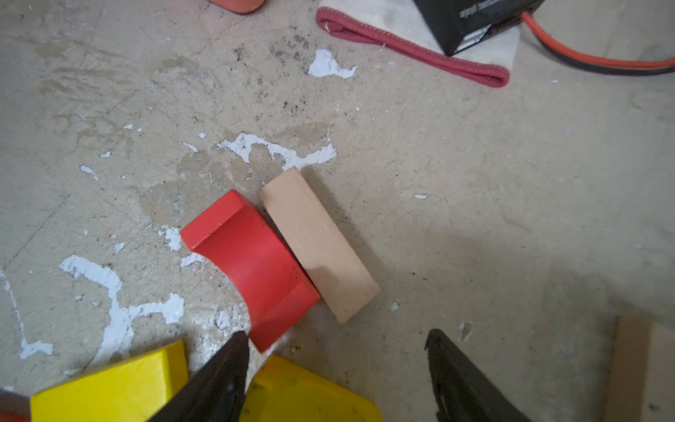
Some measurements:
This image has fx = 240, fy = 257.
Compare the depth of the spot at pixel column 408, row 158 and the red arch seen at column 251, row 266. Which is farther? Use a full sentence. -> Looking at the spot at pixel column 408, row 158 and the red arch seen at column 251, row 266, the one further back is the spot at pixel column 408, row 158.
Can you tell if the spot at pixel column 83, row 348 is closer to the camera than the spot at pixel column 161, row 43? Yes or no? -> yes
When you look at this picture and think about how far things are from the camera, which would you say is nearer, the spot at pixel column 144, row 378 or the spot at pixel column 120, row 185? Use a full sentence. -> Of the two, the spot at pixel column 144, row 378 and the spot at pixel column 120, row 185, the one nearest the camera is the spot at pixel column 144, row 378.
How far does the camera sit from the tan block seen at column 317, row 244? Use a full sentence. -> The tan block seen at column 317, row 244 sits 12.0 cm from the camera.
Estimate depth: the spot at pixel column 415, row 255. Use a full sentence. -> The range from the camera to the spot at pixel column 415, row 255 is 13.3 cm.
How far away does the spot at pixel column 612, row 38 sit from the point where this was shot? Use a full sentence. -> The depth of the spot at pixel column 612, row 38 is 16.8 cm.
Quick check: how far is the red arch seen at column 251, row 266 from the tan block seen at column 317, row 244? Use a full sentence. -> The vector from the red arch seen at column 251, row 266 to the tan block seen at column 317, row 244 has a length of 3.3 cm.
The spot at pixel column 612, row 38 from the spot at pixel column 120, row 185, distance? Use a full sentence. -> The spot at pixel column 612, row 38 and the spot at pixel column 120, row 185 sit about 33.8 cm from each other.
